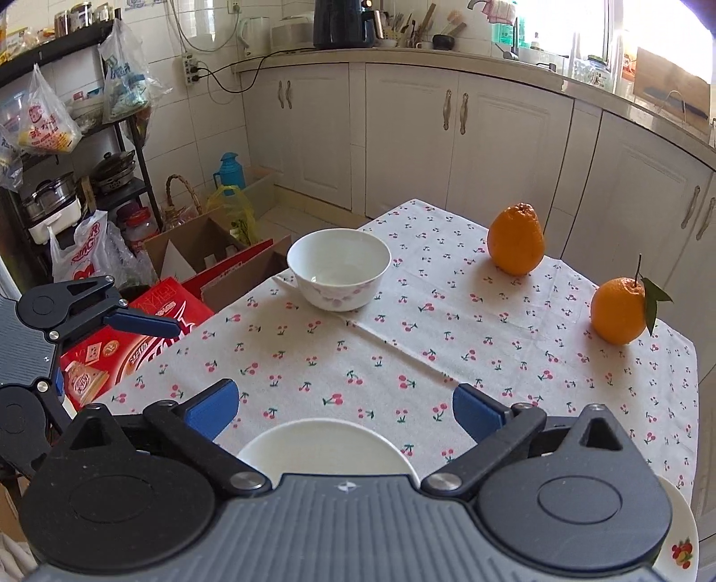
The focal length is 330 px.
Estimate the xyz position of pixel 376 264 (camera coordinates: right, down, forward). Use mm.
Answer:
(33, -47, 364)

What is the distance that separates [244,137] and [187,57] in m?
0.608

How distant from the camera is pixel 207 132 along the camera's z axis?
4.855 ft

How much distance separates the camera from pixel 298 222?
1.636 metres

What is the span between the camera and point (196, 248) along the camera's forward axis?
1025mm

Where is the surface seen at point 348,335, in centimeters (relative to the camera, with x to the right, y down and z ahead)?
(0.2, 2.8, 33.7)

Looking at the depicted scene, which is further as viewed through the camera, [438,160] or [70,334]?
[438,160]

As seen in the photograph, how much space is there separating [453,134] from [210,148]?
4.134ft

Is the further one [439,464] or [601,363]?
[601,363]

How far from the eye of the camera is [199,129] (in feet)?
4.716

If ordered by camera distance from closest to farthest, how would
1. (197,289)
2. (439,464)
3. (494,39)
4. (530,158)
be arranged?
1. (439,464)
2. (197,289)
3. (530,158)
4. (494,39)

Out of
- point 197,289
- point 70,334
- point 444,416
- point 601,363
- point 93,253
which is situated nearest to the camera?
point 70,334

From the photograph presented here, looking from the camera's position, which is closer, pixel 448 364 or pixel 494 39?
pixel 448 364

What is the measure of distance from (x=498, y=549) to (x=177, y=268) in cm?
98.6

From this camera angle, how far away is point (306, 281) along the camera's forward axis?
0.315 m

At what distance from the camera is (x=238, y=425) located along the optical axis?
0.859 feet

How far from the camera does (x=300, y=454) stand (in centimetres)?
18.4

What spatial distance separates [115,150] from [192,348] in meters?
1.454

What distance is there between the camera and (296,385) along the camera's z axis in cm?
29.3

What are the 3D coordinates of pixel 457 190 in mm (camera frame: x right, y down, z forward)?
(388, -408, 1074)

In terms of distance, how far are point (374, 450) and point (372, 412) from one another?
0.094m

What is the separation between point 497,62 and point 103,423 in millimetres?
1067

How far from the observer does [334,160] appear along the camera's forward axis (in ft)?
4.532
